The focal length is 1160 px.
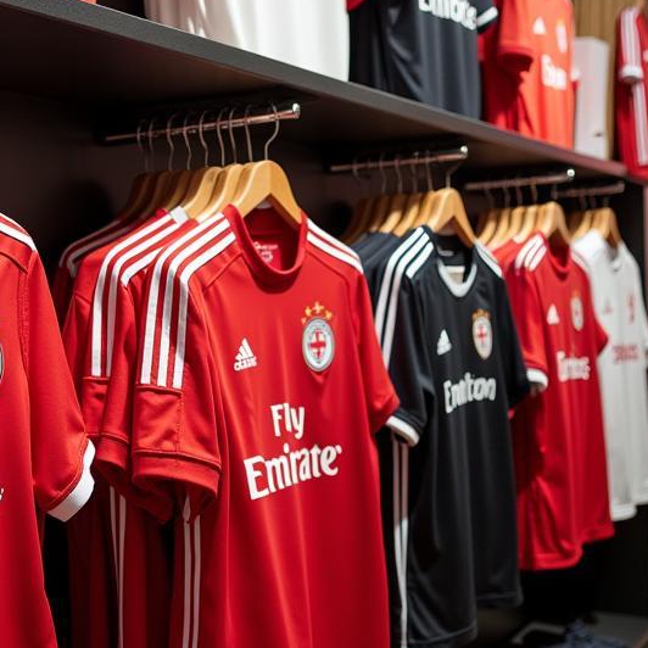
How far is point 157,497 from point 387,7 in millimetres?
1622

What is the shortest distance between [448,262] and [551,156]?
2.09 ft

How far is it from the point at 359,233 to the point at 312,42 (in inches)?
20.7

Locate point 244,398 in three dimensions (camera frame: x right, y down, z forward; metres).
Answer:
(-0.13, 0.12, 1.92)

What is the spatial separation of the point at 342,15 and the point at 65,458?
1434 mm

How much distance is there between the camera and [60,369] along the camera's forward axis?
157cm

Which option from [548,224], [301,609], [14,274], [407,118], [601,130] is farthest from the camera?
[601,130]

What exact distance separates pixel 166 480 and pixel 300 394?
0.40 m

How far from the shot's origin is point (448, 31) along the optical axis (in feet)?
10.3

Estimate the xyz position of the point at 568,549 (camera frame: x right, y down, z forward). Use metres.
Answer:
(0.71, 0.66, 3.40)

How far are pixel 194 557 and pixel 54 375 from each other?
0.43m

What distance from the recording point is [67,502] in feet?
5.08

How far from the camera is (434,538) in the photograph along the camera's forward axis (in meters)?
2.60

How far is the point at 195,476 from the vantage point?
1.72 metres

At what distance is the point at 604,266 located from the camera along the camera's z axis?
4.00 m

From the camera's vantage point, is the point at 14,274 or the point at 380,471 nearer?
the point at 14,274

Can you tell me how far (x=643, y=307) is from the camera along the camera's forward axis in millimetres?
4494

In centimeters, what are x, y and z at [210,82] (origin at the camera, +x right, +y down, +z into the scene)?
(-20, -42, 203)

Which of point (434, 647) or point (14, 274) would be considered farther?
point (434, 647)

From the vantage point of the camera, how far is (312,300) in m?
2.13

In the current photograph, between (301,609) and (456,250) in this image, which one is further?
(456,250)

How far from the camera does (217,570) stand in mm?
1814

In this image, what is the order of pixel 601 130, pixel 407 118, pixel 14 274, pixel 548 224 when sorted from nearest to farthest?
pixel 14 274, pixel 407 118, pixel 548 224, pixel 601 130
